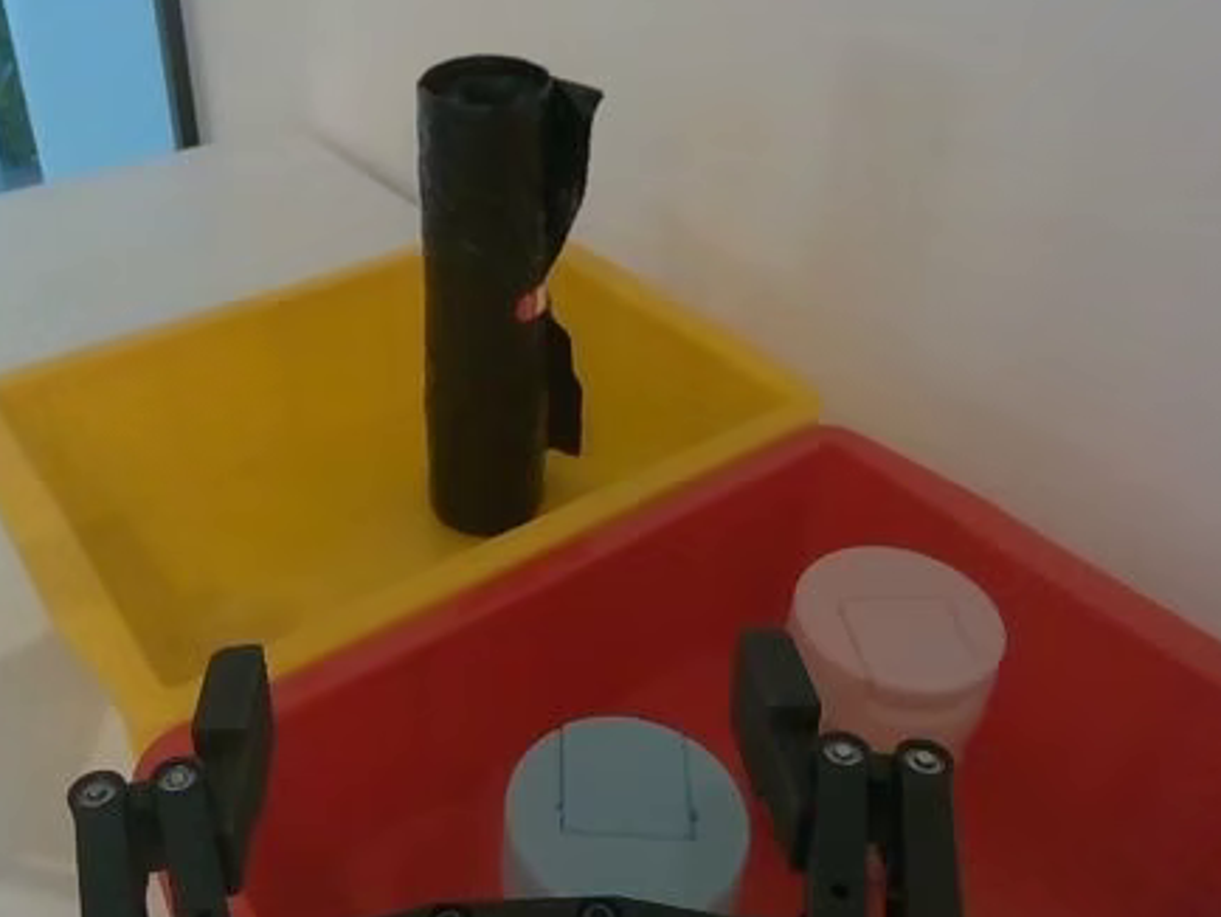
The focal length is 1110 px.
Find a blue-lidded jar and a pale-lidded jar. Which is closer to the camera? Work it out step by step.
Blue-lidded jar: pixel (611, 805), depth ≈ 22.1 cm
Pale-lidded jar: pixel (896, 637), depth ≈ 25.7 cm
Depths: 22.1 < 25.7
Answer: blue-lidded jar
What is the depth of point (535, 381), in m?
0.367
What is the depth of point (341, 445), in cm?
44.3
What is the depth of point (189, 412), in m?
0.408
